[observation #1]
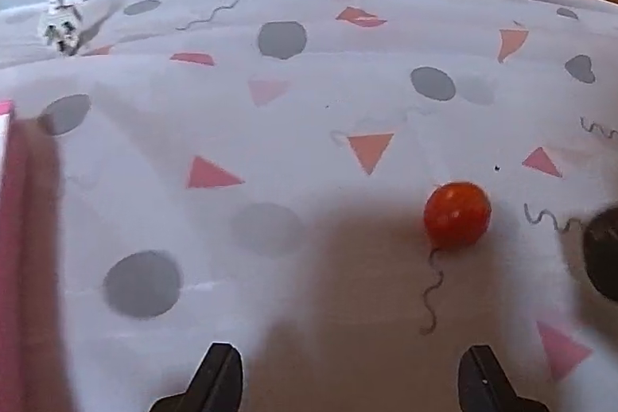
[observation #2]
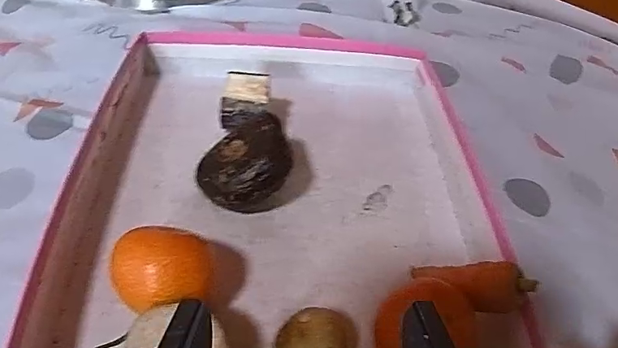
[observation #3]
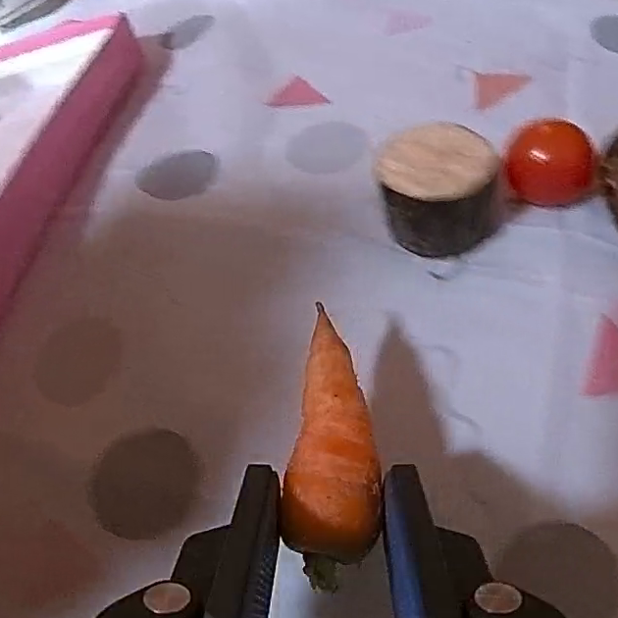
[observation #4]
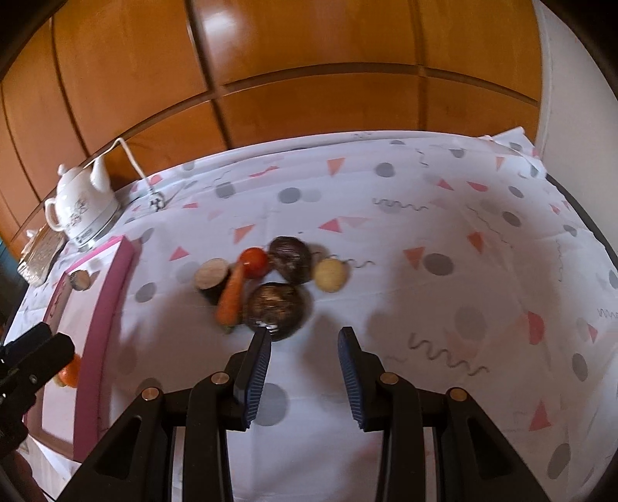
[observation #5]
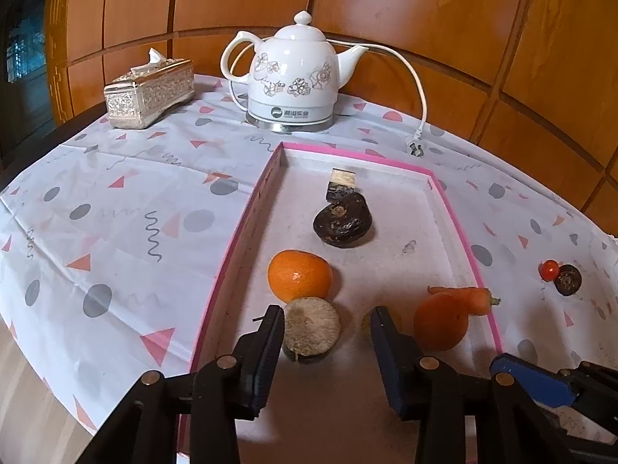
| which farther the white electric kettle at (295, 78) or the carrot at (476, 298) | the white electric kettle |
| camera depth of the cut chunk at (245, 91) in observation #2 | 26 centimeters |
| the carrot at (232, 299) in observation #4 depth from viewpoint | 18 centimeters |
